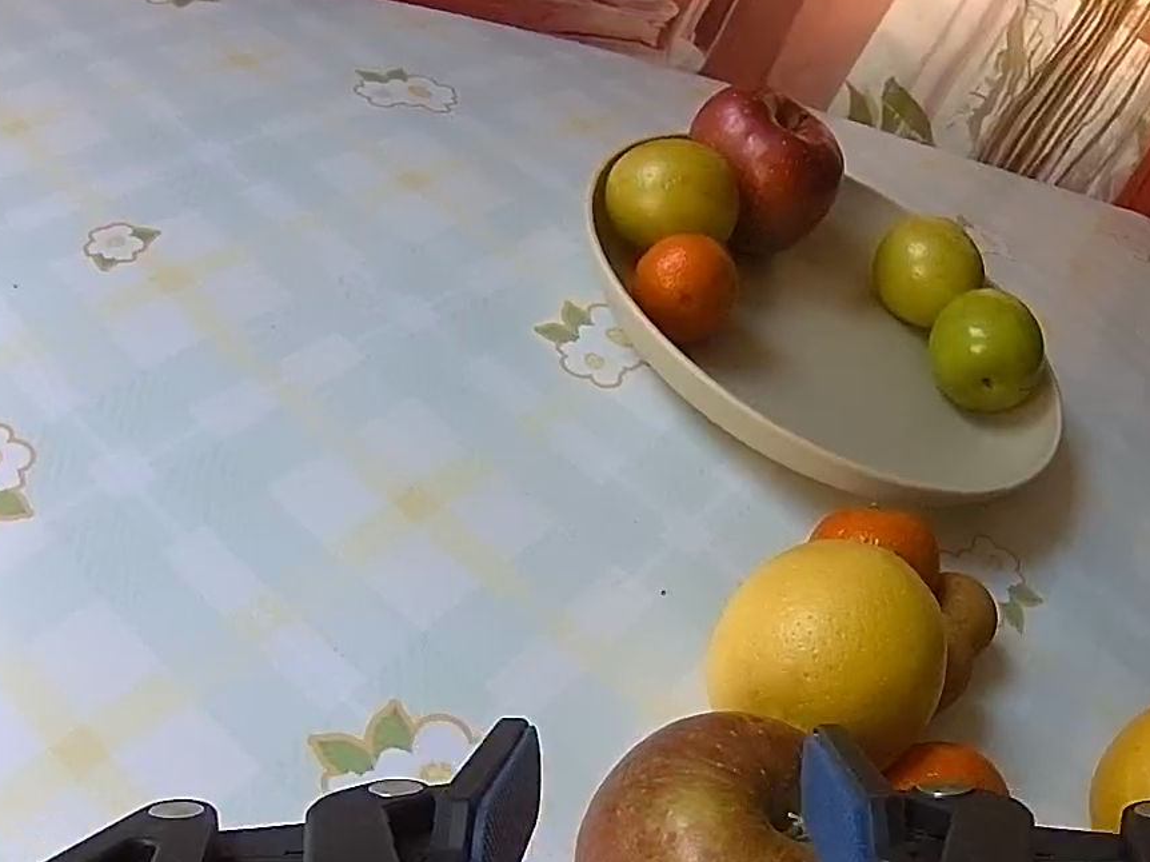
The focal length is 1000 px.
If the beige plate at (815,379) were nudged away from the picture's centre line, which way would it travel, right or left?
Right
Which way must the camera pan, left or right, for the beige plate at (815,379) to leave the frame without ever passing the middle?
Left
